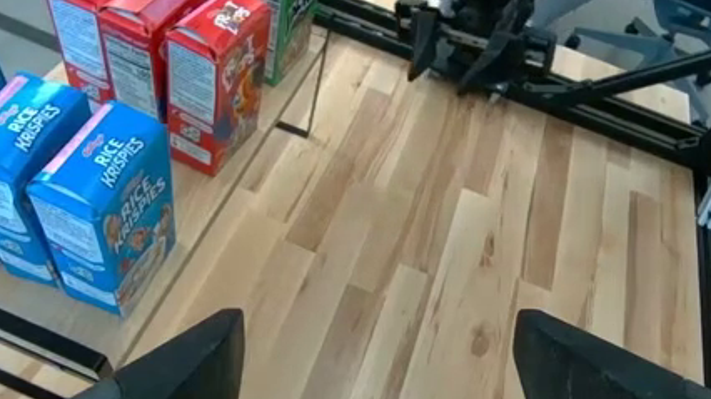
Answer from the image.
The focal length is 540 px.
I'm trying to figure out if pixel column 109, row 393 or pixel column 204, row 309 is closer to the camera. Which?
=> pixel column 109, row 393
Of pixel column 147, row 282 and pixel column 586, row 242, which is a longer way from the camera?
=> pixel column 586, row 242
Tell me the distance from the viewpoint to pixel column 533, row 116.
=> 81.4 centimeters
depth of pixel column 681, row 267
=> 69.2 centimeters
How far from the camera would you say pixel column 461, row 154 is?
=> 73.3 centimeters
